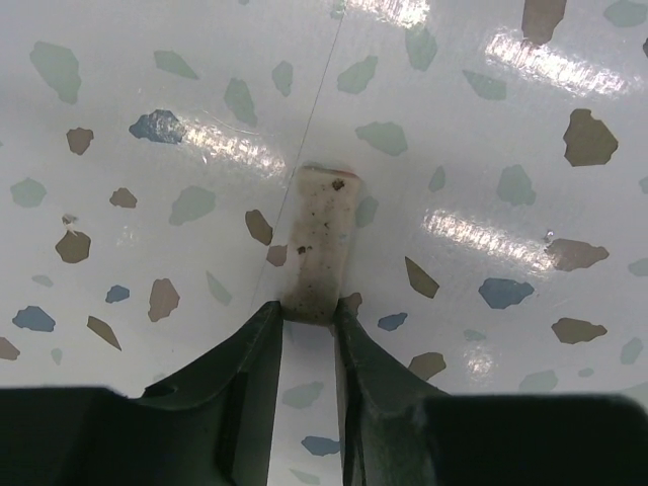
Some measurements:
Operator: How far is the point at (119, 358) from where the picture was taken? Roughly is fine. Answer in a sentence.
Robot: The range from the camera to the point at (119, 358) is 17 cm.
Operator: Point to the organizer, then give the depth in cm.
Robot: I don't see any organizer in this image.
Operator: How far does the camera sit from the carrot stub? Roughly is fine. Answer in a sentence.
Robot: I don't see the carrot stub anywhere in the frame.
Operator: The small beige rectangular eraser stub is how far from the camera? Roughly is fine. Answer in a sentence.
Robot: The depth at the small beige rectangular eraser stub is 13 cm.
